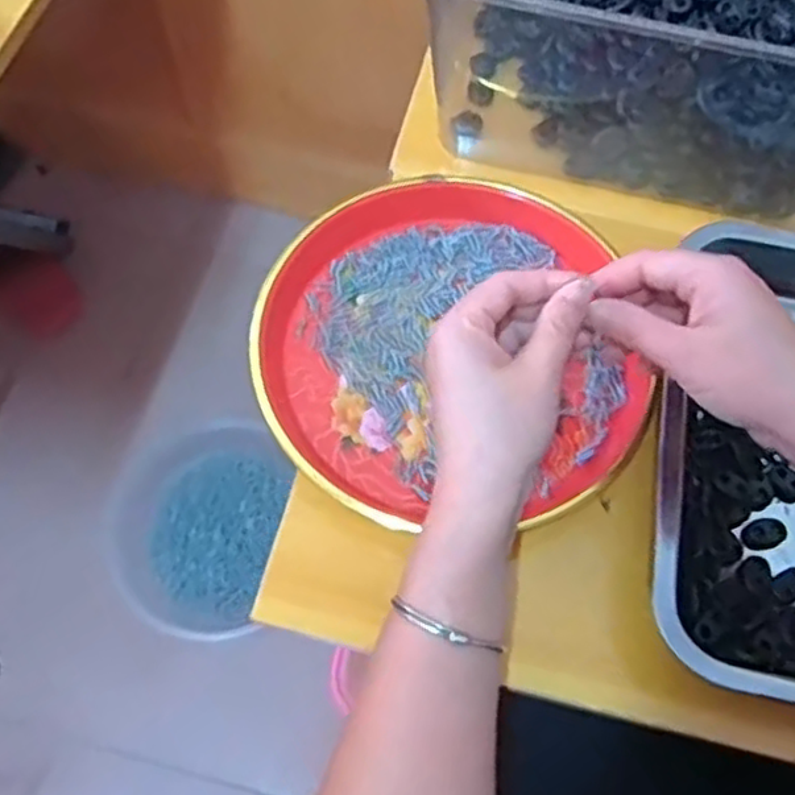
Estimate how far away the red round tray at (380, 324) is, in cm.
47.9
